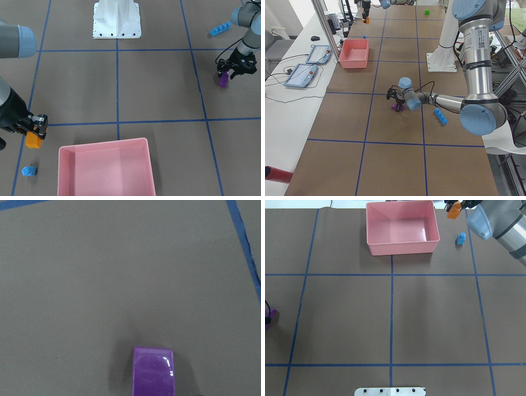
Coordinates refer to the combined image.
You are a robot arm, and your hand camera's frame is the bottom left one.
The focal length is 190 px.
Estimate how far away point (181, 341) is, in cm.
17.6
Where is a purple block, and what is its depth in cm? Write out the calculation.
Location: (153, 372)
Edge pixels: (132, 371), (174, 371)
Size in pixels = 174 − 132 = 42 px
Actual size ≈ 3.2 cm
Distance from the camera = focal length × actual size ÷ size in pixels = 190 × 3.2 ÷ 42 = 14.5 cm
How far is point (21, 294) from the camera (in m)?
0.18
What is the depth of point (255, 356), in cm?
17.5
